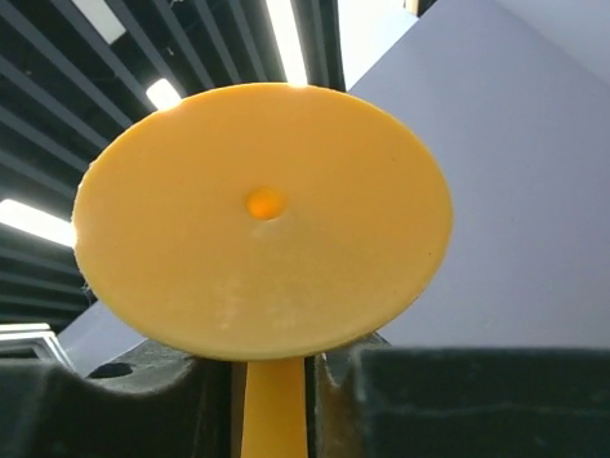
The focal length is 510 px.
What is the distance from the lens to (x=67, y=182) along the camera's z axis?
2.535 metres

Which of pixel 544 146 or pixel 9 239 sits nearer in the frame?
pixel 544 146

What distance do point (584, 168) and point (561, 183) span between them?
0.044 meters

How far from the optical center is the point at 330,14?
2.914 m

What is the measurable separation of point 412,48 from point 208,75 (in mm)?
1855

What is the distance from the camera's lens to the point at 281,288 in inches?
3.50

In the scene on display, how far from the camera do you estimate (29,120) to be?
2.120 metres

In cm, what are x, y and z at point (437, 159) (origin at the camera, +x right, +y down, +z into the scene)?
(22.6, -11.9, 86.2)

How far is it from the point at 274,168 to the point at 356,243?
24mm

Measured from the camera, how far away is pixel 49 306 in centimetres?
321.3

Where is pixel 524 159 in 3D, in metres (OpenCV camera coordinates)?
(0.362, -0.115, 0.834)

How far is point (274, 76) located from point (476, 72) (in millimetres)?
2286

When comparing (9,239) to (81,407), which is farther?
(9,239)

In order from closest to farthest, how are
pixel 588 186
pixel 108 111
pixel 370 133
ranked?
pixel 370 133 < pixel 588 186 < pixel 108 111

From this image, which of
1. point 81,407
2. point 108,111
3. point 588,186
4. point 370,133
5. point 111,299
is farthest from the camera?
point 108,111

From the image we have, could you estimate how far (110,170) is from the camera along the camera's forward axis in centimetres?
10.1

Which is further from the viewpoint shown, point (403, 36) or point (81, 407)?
point (403, 36)

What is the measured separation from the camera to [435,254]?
95mm

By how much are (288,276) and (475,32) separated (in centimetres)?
92.0

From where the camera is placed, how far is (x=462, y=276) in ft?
2.700

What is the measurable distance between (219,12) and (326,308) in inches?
97.79

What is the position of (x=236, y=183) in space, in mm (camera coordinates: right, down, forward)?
(-14, -9, 101)

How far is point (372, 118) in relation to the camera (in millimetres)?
112
